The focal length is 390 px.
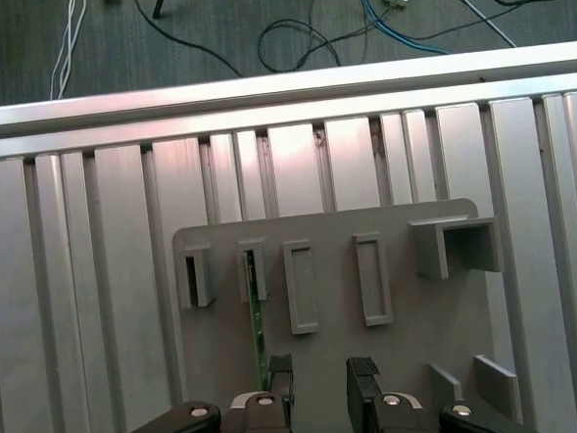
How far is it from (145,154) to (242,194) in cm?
7.4

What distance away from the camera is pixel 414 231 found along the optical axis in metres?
0.254

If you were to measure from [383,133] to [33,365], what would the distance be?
0.284 meters

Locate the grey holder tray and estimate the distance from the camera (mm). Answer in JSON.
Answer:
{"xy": [414, 325], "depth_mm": 255}

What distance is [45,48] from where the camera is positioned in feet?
3.643

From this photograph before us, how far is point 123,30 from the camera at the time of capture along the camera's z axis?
111.6 centimetres

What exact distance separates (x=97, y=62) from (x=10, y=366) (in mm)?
1070

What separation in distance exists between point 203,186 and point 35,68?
1.138m

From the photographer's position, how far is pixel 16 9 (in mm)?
1115

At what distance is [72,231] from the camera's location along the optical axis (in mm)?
264

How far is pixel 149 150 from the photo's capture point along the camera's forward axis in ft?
0.899

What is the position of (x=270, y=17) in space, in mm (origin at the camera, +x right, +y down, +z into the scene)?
(-51, -576, 1125)

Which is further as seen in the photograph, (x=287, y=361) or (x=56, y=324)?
(x=56, y=324)

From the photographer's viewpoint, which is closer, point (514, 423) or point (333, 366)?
point (514, 423)

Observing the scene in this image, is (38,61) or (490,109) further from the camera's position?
(38,61)

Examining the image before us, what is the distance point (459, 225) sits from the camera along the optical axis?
8.72 inches

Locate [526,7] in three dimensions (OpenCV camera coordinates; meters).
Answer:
(0.716, -0.630, 1.153)

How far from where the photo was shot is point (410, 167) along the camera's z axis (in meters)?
0.272
